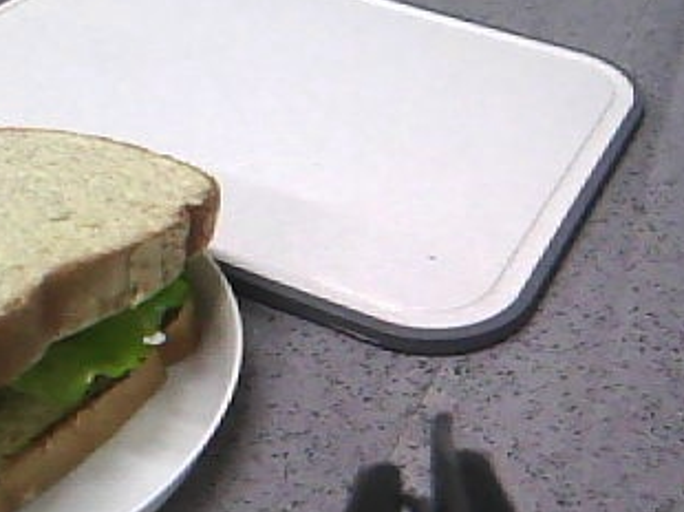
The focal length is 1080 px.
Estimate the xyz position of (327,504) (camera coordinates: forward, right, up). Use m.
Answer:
(0.322, -0.004, -0.073)

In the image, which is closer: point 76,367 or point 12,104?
point 76,367

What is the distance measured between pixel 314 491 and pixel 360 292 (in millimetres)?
86

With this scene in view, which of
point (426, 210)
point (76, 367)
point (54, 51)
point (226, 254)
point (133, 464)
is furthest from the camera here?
point (54, 51)

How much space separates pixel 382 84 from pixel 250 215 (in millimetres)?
120

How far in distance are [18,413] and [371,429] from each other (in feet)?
0.348

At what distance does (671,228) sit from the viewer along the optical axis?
17.40 inches

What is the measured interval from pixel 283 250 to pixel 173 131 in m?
0.093

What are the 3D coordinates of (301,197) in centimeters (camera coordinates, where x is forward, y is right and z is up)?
(43.3, -1.6, 2.3)

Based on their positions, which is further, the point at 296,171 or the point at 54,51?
the point at 54,51

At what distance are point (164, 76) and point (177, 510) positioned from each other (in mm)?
244

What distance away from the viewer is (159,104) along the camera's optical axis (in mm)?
482

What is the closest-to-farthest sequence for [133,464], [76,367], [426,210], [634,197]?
[76,367]
[133,464]
[426,210]
[634,197]

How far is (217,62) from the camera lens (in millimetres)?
515

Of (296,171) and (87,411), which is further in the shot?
(296,171)

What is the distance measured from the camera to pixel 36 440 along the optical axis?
310mm

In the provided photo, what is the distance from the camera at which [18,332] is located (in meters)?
0.280

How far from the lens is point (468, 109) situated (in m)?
0.495

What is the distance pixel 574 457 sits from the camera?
1.119 ft

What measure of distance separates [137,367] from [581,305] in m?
0.166

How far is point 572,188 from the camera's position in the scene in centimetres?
44.8

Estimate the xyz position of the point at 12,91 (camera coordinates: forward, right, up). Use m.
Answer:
(0.483, -0.143, 0.072)

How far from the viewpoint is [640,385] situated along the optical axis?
36.9cm
